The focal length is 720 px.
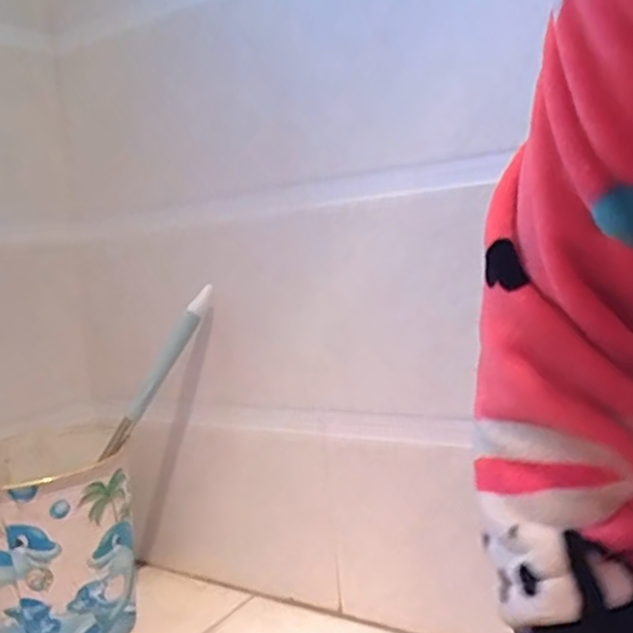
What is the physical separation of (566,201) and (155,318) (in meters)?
0.976

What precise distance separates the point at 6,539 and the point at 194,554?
36.2 centimetres

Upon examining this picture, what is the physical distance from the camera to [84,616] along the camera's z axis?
0.937 m

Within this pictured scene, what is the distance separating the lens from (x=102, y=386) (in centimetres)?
118.7

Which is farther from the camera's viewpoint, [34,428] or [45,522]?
[34,428]

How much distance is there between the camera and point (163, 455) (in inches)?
45.37

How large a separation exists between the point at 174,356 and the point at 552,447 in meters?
0.782

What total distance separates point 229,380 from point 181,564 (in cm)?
35.7

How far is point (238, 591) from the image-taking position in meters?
1.110

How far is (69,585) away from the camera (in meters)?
0.919

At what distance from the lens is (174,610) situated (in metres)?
1.075

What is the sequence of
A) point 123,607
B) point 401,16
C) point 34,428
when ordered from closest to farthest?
point 401,16, point 123,607, point 34,428

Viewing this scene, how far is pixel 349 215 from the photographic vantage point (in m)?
0.922

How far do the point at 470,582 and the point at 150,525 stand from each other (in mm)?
581

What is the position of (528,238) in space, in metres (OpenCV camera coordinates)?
(0.101, -0.037, 0.347)

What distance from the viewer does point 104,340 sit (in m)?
1.147

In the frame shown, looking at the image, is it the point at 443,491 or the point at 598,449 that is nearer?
the point at 598,449

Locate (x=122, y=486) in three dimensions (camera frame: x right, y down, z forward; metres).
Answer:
(-0.267, 0.234, 0.980)

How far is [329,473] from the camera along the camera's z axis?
3.151 feet

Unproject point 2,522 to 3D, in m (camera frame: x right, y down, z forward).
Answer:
(-0.386, 0.253, 0.873)

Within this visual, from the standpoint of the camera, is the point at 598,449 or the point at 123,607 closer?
the point at 598,449

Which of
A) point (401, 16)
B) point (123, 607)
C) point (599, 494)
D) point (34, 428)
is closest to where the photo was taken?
point (599, 494)

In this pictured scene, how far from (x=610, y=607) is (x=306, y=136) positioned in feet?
2.304
